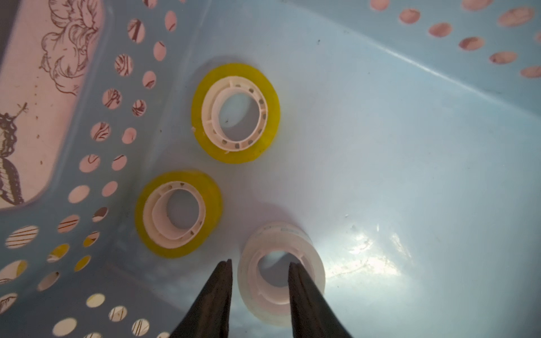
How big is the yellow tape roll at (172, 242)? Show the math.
Real span ~ 4.4 cm
Opposite edges: (149, 182), (205, 238)
Span in the image = sqrt((205 - 149)**2 + (238 - 182)**2) = 79 px
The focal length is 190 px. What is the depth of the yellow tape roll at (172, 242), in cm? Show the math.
Depth = focal length * real span / span in the image = 190 * 4.4 / 79 = 10.6 cm
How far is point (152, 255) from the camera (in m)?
0.123
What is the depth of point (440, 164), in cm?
10.7
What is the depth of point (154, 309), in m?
0.118
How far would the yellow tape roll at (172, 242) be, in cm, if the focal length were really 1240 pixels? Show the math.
Depth = focal length * real span / span in the image = 1240 * 4.4 / 79 = 69.1 cm
